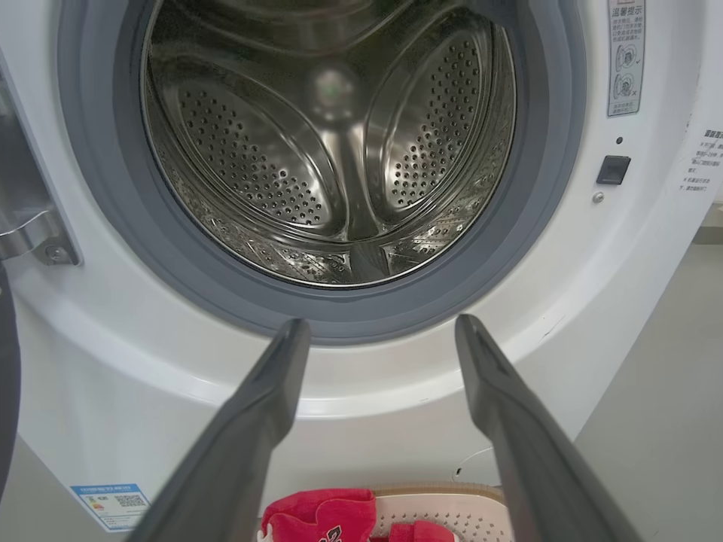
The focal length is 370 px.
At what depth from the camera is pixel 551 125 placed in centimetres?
25.1

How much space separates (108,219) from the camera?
0.263m

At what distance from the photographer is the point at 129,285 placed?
29.2 centimetres

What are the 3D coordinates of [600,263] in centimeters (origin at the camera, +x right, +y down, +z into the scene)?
(20.7, -0.7, 29.9)

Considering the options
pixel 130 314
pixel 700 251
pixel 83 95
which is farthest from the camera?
pixel 700 251

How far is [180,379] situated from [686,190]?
44.3cm

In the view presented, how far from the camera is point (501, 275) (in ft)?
1.031

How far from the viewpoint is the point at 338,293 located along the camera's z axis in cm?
34.9

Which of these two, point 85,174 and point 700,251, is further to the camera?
point 700,251

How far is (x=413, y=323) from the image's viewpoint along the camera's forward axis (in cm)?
34.4

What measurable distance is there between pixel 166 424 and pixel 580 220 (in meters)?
0.411

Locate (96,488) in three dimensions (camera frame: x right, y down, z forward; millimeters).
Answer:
(-280, 230, 386)

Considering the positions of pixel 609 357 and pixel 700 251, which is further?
pixel 700 251

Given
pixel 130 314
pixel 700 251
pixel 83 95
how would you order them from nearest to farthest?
1. pixel 83 95
2. pixel 130 314
3. pixel 700 251

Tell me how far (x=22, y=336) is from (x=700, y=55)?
0.509 metres

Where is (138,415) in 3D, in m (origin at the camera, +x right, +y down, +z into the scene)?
(-0.201, 0.131, 0.338)

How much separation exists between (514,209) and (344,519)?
35.8cm

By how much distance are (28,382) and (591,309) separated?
19.05 inches

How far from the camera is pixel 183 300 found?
1.011 ft

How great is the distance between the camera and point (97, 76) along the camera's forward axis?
0.703ft

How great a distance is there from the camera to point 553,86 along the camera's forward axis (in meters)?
0.237

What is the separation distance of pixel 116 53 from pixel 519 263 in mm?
312

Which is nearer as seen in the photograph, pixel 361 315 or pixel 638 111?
pixel 638 111
